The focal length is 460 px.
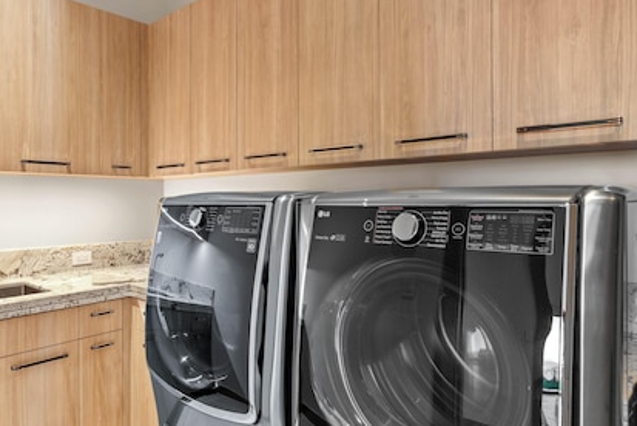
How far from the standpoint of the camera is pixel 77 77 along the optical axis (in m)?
2.26

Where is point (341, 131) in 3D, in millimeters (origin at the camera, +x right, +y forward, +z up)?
(79, 1760, 311)

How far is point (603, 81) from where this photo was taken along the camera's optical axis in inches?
50.5

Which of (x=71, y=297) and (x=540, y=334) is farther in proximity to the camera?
(x=71, y=297)

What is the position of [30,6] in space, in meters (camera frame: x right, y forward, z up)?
(-1.42, 2.06, 1.02)

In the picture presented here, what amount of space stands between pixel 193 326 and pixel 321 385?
0.54m

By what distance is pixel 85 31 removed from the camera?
2288mm

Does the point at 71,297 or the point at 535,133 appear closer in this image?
the point at 535,133

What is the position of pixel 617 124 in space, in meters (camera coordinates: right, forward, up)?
(0.74, 1.26, 0.23)

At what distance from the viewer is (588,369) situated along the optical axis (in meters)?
0.87

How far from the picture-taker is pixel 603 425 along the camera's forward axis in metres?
0.88

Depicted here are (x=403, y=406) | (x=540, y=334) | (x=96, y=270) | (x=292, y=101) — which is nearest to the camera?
(x=540, y=334)

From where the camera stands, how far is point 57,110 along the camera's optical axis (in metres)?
2.18

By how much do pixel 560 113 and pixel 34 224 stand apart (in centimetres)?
253

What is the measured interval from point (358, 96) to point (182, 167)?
3.63 ft

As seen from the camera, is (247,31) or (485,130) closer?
(485,130)

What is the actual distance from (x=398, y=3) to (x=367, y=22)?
0.12 m

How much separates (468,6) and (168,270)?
132 centimetres

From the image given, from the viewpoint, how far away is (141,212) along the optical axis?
2.98 meters

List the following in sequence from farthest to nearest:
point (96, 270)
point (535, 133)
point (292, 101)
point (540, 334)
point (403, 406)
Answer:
point (96, 270) > point (292, 101) > point (535, 133) > point (403, 406) > point (540, 334)

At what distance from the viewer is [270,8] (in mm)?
1945

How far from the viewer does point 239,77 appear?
2070mm

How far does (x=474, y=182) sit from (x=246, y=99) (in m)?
1.02
